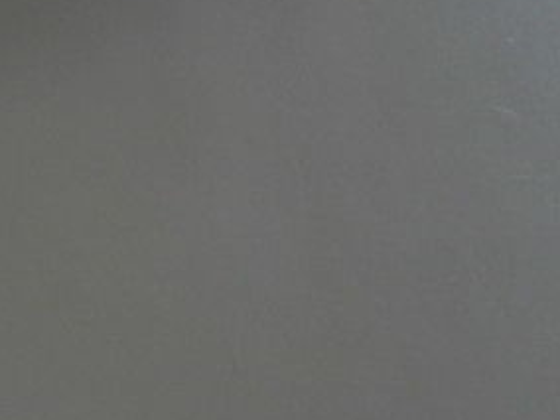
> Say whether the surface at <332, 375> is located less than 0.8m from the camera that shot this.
yep
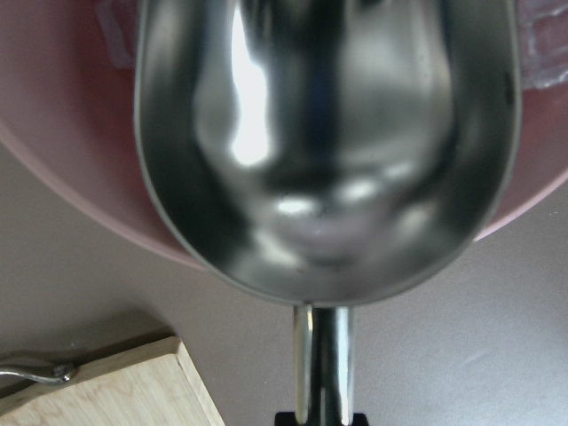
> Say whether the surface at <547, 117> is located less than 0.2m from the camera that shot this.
yep
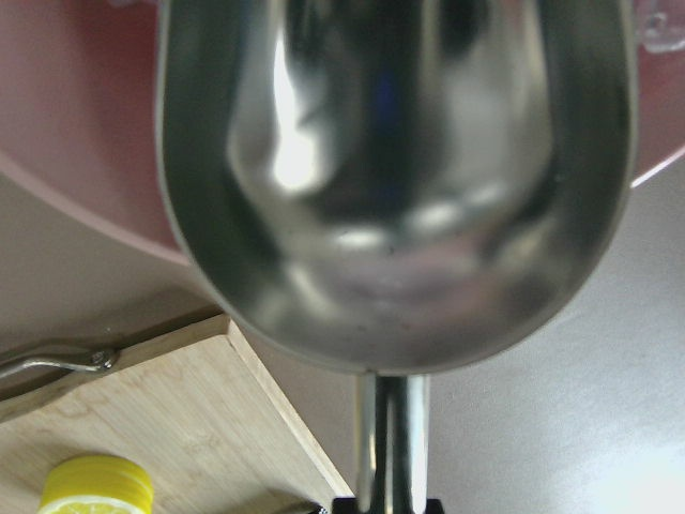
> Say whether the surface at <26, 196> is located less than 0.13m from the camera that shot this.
nope
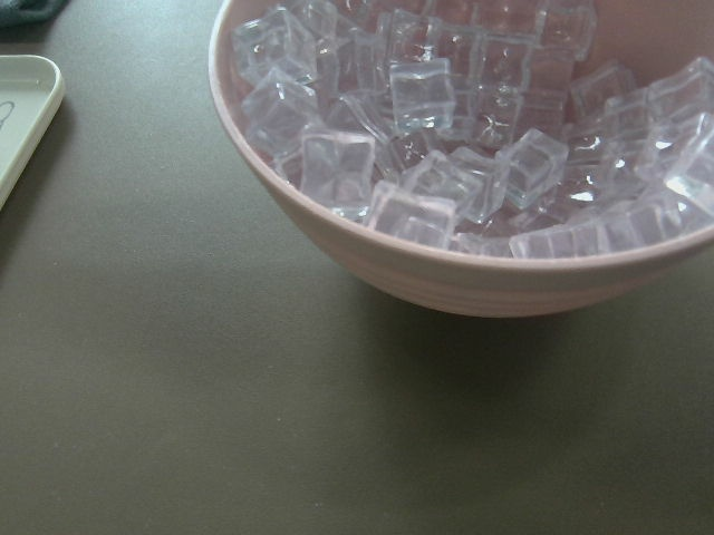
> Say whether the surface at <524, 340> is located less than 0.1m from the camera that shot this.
nope
